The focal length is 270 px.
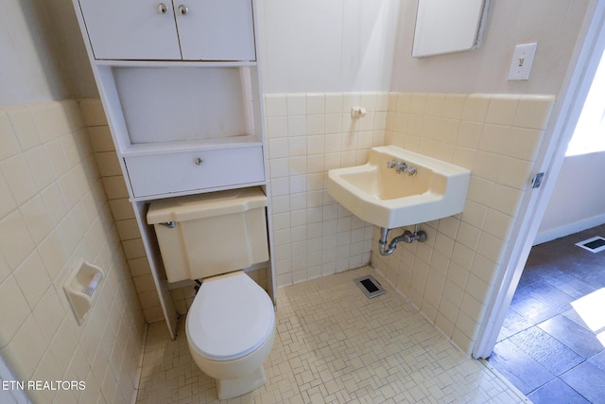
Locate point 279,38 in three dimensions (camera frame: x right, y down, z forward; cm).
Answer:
(-11, -76, 127)

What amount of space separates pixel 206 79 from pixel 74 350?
3.59ft

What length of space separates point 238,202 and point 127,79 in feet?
2.23

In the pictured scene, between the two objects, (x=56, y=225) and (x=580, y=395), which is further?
(x=580, y=395)

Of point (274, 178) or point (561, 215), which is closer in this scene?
point (274, 178)

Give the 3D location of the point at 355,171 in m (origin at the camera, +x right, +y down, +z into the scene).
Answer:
(0.30, -0.17, 1.55)

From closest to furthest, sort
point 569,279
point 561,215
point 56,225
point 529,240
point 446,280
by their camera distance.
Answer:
point 56,225, point 529,240, point 446,280, point 569,279, point 561,215

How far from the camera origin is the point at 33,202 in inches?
27.8

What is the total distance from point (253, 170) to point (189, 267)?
55 centimetres

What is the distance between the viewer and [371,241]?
6.38 feet

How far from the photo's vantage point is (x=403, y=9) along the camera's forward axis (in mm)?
1403

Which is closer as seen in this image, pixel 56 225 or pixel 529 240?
pixel 56 225

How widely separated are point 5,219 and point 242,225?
2.60 ft

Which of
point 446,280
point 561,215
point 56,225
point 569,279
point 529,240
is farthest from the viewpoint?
point 561,215

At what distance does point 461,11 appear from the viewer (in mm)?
1109

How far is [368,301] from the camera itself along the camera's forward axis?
168cm

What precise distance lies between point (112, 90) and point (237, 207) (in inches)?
25.9

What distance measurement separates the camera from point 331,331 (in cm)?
148

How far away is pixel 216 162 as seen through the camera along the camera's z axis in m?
1.13

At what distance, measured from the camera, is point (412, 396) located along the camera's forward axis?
1.17 m

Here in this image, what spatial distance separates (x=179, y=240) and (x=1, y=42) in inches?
31.9

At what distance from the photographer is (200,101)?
1.25 m

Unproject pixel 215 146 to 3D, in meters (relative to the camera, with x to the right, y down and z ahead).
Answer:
(-0.36, -0.23, 1.11)
